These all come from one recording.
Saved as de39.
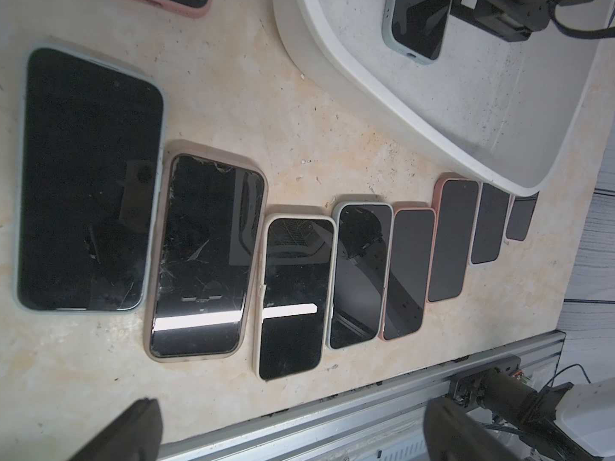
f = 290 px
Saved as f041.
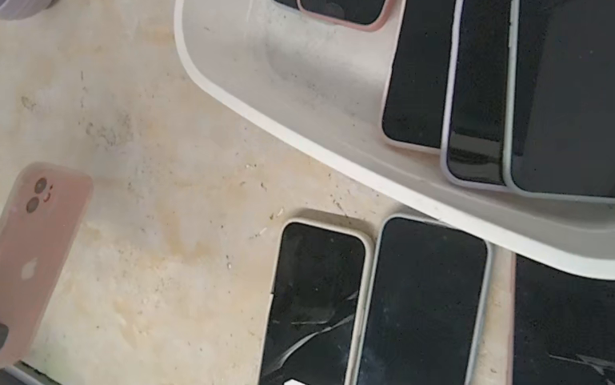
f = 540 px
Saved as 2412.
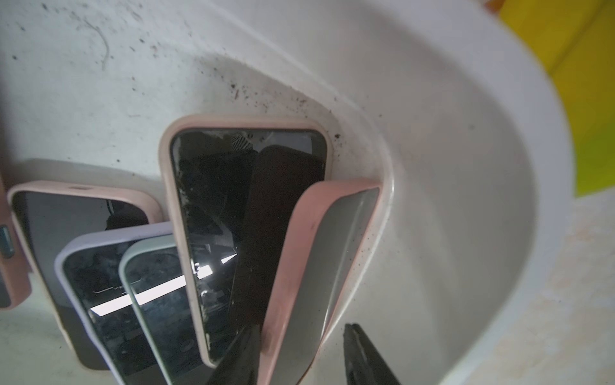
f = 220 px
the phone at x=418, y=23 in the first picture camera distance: 28.2 cm
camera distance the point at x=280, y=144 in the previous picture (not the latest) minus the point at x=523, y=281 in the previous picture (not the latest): 9.3 cm
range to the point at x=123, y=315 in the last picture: 13.5 cm
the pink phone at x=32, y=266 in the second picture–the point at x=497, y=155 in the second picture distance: 31.5 cm
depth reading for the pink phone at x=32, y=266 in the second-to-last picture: 36.7 cm
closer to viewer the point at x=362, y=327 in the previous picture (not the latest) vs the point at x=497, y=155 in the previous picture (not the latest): the point at x=497, y=155 in the previous picture (not the latest)
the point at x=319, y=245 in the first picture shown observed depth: 27.4 cm
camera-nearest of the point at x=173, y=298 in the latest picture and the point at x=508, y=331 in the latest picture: the point at x=173, y=298 in the latest picture
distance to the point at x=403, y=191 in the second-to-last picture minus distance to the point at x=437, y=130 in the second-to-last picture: -5.5 cm
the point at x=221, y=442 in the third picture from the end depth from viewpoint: 25.2 cm
